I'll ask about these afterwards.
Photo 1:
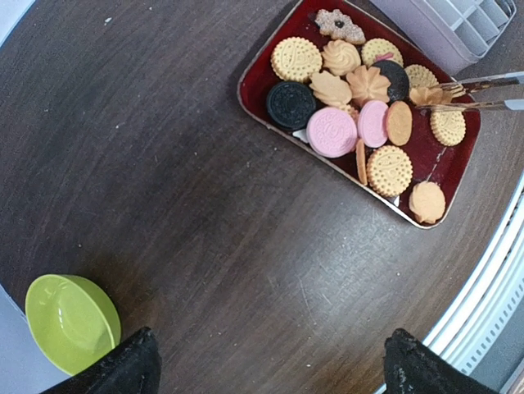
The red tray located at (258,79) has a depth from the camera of 23.8cm.
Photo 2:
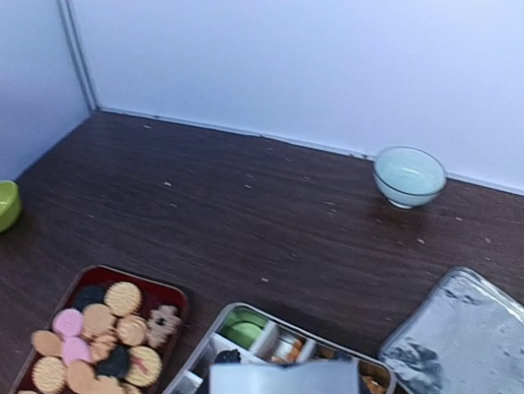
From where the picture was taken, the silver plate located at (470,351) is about 32.3cm away.
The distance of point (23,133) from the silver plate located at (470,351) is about 92.2cm.
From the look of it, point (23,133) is 65.6cm from the camera.
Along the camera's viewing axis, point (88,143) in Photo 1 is 24.1cm out.
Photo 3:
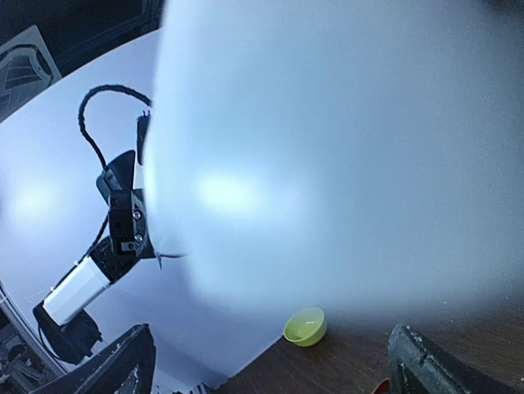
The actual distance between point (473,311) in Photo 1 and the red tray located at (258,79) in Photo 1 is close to 37.1cm.
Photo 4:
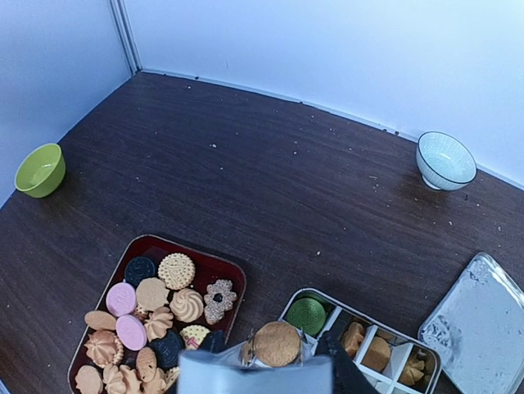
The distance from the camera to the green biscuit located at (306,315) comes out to 26.9cm.
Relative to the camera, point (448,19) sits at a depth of 30.9cm.
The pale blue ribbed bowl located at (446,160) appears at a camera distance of 41.3cm.
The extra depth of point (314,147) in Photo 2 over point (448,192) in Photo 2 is 11.0cm.
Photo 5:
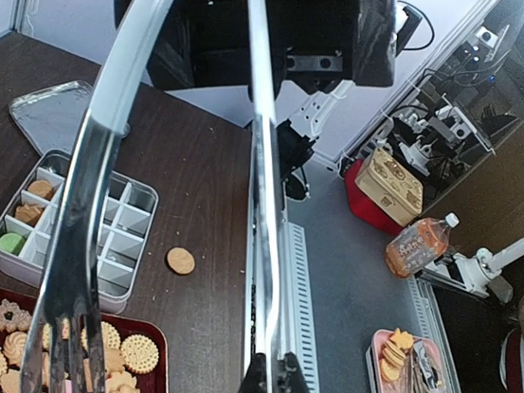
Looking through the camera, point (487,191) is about 236.0cm away.
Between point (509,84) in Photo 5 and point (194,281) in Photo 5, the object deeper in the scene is point (509,84) in Photo 5.
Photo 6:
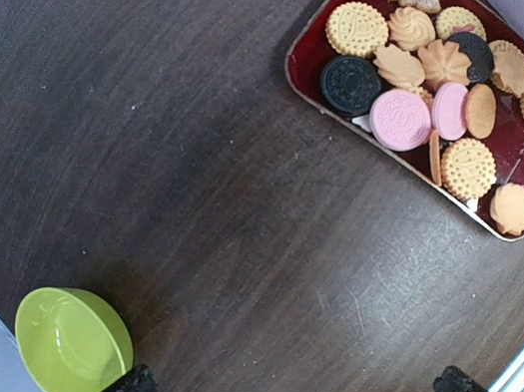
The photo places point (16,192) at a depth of 27.5cm.
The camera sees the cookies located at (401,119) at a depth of 21.8cm.
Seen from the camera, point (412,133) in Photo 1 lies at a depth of 25.2cm.
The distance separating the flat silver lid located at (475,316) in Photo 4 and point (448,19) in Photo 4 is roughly 44.1cm.
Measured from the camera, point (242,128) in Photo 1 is 24.8cm away.
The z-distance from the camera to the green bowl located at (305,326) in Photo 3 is 66.6cm.
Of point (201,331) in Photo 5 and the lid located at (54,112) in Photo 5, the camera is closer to point (201,331) in Photo 5.
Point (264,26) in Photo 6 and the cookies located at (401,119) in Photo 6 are 13.1cm apart.
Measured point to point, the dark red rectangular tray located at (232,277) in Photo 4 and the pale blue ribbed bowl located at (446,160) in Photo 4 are 39.9cm apart.
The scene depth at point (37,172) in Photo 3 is 53.9cm.
